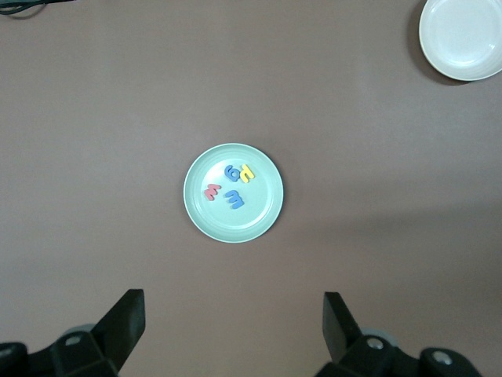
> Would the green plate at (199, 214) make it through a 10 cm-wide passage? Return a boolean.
false
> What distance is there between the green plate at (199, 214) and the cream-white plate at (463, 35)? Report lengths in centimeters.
Roughly 62.1 cm in a straight line.
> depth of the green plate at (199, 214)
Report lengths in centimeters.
62.6 cm or so.
